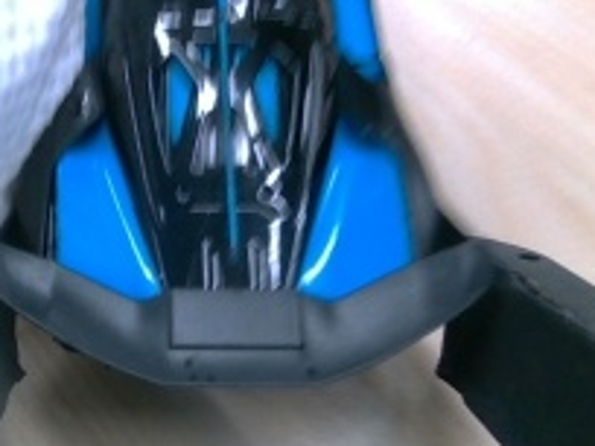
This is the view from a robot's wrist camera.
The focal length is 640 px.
The distance from the camera to the spot at (459, 214) comes out to 14 cm.
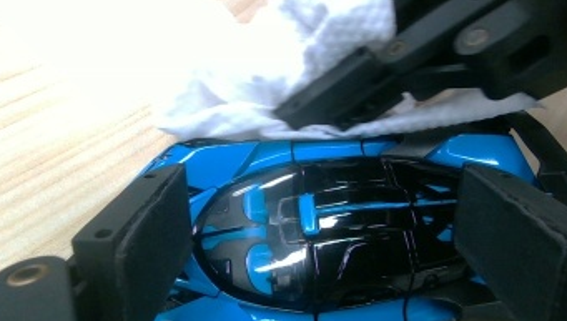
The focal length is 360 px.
The distance from the camera to the spot at (496, 132) comes out to 12 cm.
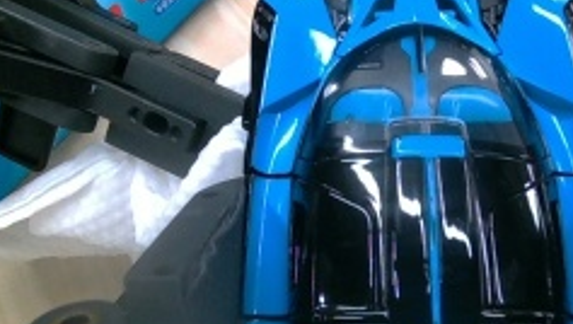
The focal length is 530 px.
The distance from the camera to the spot at (204, 238) comes out to 7 cm.
